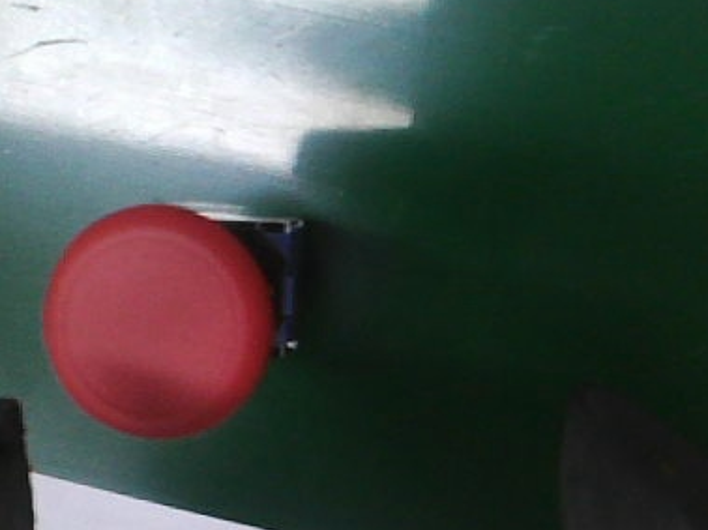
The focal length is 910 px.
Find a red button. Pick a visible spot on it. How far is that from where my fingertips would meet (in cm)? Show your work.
Where the fingertips would meet: pixel (309, 463), depth ≈ 11.7 cm
Red button: pixel (158, 308), depth ≈ 14.0 cm
Forward = object depth - fingertip depth = 14.0 - 11.7 = 2.3 cm
Right of the fingertips ≈ -2.3 cm
Down from the fingertips ≈ -1.7 cm
Total distance = √(forward² + right² + down²) = √(2.3² + (-2.3)² + (-1.7)²) = 3.7 cm
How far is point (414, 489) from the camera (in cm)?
21.7
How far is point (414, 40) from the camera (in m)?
0.214
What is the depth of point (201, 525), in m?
0.293
